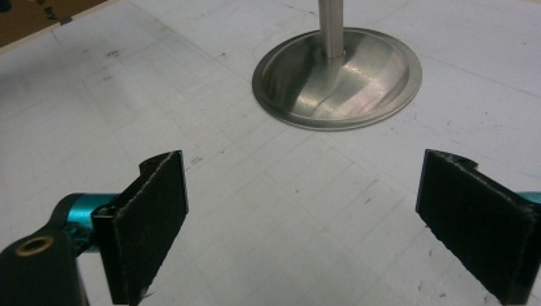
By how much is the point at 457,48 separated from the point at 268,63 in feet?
0.557

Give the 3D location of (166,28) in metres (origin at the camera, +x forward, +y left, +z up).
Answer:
(0.380, 0.137, 0.166)

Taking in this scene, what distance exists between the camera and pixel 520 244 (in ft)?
0.200

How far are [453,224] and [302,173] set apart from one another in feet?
0.393

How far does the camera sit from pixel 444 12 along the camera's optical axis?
0.292 m

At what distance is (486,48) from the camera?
245 millimetres

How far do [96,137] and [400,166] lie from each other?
0.255m

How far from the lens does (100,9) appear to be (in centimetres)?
46.6

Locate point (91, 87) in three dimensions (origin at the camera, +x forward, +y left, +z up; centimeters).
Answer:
(31.8, 19.9, 7.3)

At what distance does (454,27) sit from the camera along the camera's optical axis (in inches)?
10.72

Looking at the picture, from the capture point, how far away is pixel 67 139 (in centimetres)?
26.7

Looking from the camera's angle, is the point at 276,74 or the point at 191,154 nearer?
the point at 191,154

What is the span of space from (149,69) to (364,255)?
0.955 ft

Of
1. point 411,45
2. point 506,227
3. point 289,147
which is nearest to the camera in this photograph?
point 506,227

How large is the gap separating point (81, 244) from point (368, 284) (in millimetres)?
132

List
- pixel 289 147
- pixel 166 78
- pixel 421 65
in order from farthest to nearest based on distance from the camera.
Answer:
1. pixel 166 78
2. pixel 421 65
3. pixel 289 147

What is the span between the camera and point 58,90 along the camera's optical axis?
0.327 meters

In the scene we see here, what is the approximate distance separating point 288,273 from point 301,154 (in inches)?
3.26

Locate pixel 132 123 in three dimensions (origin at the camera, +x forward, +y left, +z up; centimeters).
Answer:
(26.5, 12.7, 2.7)

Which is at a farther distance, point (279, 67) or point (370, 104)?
point (279, 67)

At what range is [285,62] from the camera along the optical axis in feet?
0.901

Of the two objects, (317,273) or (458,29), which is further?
(458,29)

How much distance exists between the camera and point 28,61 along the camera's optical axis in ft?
1.282
